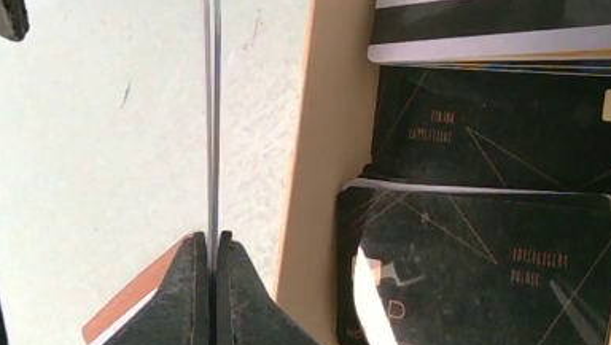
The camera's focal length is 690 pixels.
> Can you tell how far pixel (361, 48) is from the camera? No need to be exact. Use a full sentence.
The depth of pixel (361, 48) is 23 cm.
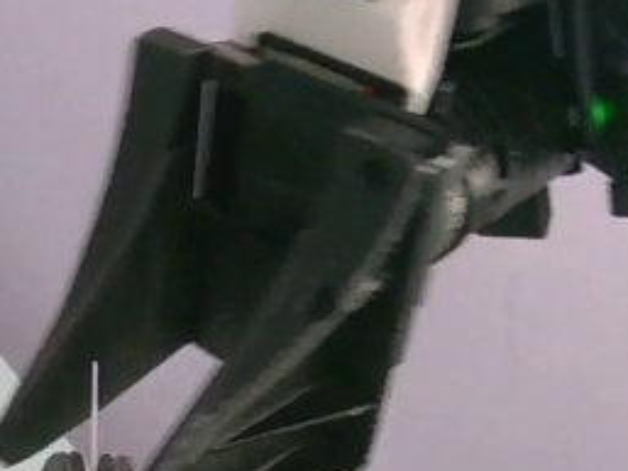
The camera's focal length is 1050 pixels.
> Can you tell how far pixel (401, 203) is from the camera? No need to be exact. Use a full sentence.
The depth of pixel (401, 203) is 26 cm.
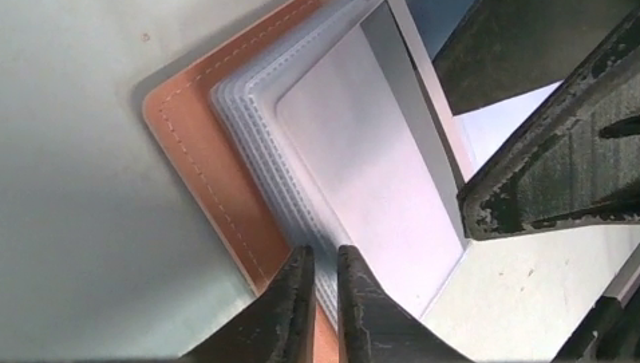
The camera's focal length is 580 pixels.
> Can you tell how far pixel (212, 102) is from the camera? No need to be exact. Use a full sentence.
The depth of pixel (212, 102) is 13 cm.
